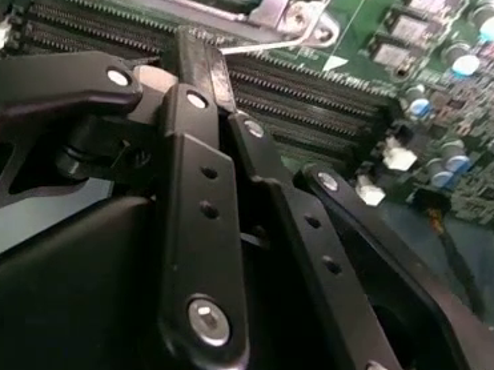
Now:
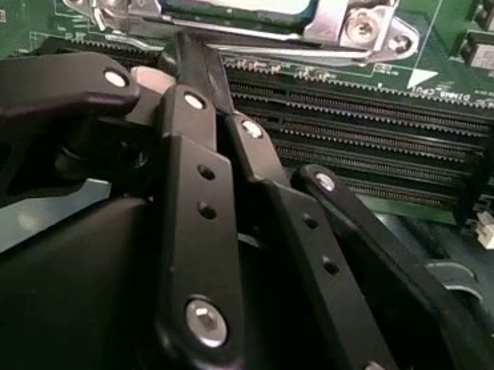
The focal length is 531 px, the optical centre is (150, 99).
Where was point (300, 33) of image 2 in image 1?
[246, 15]
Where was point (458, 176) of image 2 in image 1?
[349, 145]
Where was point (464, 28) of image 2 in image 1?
[373, 29]
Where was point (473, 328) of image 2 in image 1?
on the gripper
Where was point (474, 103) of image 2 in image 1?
[370, 89]
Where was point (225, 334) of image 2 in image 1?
on the gripper
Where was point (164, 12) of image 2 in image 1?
out of view
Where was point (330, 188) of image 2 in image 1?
on the gripper
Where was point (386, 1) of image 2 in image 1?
out of view
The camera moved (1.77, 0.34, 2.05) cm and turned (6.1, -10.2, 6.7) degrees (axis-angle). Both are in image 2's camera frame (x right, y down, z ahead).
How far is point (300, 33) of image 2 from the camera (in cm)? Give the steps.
Match in image 1: (246, 15)
Lens distortion: small
With the camera's turn undone = (246, 15) rotated by (-6.1, 10.2, -6.7) degrees = (338, 53)
Shift in x = 338 - 300 = 38 px
Pixels from centre = 338 - 150 = 188 px
Depth = (focal length * move right - pixels from centre * move ahead) / shift = (531 * 1.77 - 188 * 2.05) / 38 = (939.87 - 385.4) / 38 = 554.47 / 38 = 14.6 cm
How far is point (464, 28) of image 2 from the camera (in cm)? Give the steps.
Match in image 1: (373, 29)
Lens distortion: small
With the camera's turn undone = (373, 29) rotated by (-6.1, 10.2, -6.7) degrees = (483, 49)
Shift in y = 49 - 28 = 21 px
Pixels from centre = 49 - 99 = -50 px
Depth = (focal length * move down - pixels from centre * move ahead) / shift = (531 * 0.34 - (-50) * 2.05) / 21 = (180.54 - (-102.5)) / 21 = 283.04 / 21 = 13.5 cm
